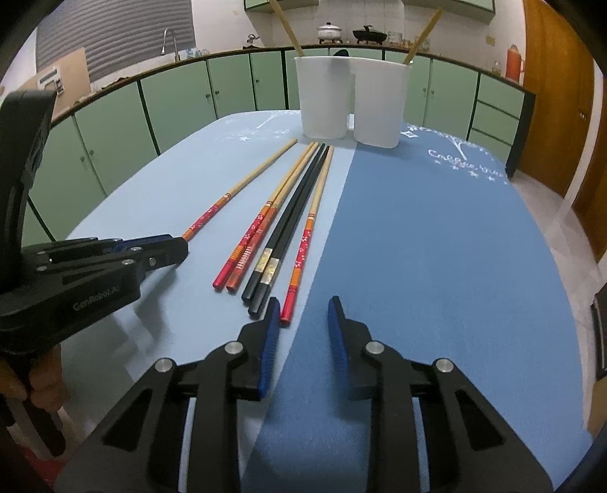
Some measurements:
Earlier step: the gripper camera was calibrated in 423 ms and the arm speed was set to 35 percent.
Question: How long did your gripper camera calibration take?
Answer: 423 ms.

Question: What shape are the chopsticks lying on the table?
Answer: They are long, thin and straight, like slender rods.

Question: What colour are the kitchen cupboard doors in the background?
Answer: Pale green.

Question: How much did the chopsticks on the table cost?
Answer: I can't tell from the photo.

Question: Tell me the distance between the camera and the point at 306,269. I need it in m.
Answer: Depth: 0.148 m.

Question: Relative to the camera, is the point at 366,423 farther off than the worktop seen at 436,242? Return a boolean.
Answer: false

